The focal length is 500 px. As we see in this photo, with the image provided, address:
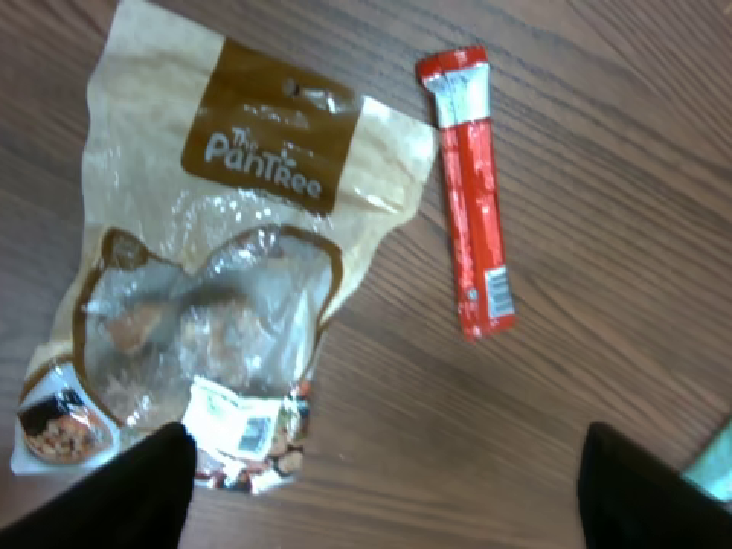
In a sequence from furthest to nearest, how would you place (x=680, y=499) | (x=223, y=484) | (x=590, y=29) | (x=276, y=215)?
(x=223, y=484)
(x=590, y=29)
(x=276, y=215)
(x=680, y=499)

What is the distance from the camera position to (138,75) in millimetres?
218

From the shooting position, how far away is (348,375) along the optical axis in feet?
0.97

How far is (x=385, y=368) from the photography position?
299 millimetres

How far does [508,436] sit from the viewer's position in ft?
1.10

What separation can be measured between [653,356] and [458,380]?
0.468 feet

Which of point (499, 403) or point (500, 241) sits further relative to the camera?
point (499, 403)

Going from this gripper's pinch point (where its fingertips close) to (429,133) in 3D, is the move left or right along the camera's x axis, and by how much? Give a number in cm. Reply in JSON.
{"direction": "right", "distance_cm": 3.1}

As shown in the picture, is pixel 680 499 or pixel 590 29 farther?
pixel 590 29

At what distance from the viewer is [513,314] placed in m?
0.30

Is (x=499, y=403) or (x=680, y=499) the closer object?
(x=680, y=499)

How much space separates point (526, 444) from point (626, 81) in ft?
0.78

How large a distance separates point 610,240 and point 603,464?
244mm

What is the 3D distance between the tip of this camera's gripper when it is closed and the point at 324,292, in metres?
0.17

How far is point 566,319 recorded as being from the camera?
12.23 inches

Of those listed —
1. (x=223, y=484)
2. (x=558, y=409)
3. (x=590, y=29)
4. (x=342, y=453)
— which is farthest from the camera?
(x=558, y=409)

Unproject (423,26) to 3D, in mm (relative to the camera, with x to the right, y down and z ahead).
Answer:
(28, -119, 236)

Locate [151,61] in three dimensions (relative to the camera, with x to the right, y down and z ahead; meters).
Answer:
(-0.094, -0.093, 0.219)

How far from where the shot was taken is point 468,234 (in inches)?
10.59

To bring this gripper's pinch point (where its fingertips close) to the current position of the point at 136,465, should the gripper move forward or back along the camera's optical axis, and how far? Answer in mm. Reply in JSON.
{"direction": "back", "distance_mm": 21}

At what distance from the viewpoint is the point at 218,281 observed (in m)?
0.24

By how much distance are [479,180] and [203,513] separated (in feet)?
0.86

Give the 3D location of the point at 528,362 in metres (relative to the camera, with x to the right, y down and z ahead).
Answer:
(0.105, 0.057, 0.317)

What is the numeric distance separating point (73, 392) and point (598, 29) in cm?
32.0

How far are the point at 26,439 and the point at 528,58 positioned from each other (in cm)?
30.6

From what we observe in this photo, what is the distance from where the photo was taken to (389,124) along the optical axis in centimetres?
24.8

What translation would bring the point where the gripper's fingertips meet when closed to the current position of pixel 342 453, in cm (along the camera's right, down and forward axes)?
(-1.7, 8.0, 22.0)
